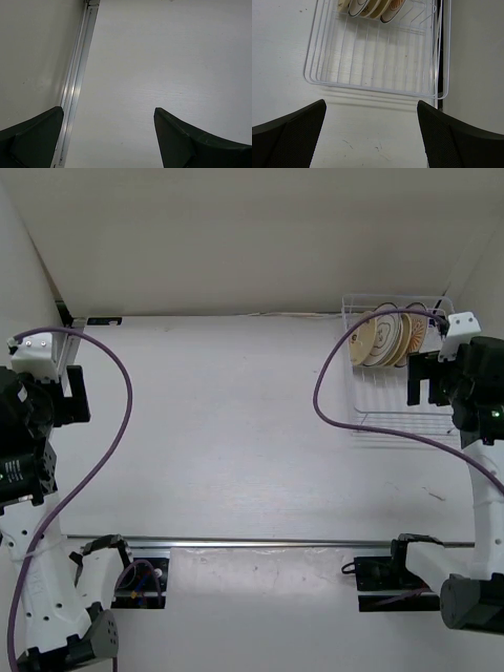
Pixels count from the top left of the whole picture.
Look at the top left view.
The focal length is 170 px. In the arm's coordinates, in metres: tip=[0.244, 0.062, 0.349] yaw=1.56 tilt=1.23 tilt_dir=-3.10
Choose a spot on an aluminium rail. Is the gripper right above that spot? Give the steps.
Aluminium rail: at (76, 86)
Going straight down, the gripper lands at: (130, 139)
Offset right in the picture ≈ -0.173 m
Offset up in the picture ≈ 0.171 m
Picture right, in the arm's axes = (cos(yaw), sin(yaw)) = (cos(1.56), sin(1.56)) = (0.011, 1.000)
Picture up, in the arm's axes = (-sin(yaw), cos(yaw)) = (-1.000, 0.011)
Move = offset right × picture right + offset up × picture up = -0.173 × (0.011, 1.000) + 0.171 × (-1.000, 0.011) = (-0.173, -0.171) m
Target = tip + move = (0.244, 0.062) + (-0.173, -0.171) = (0.071, -0.109) m
Distance to move = √((-0.173)² + (-0.171)²) = 0.243 m
Lined up (within 0.02 m)? 0.243 ≥ 0.02, so no
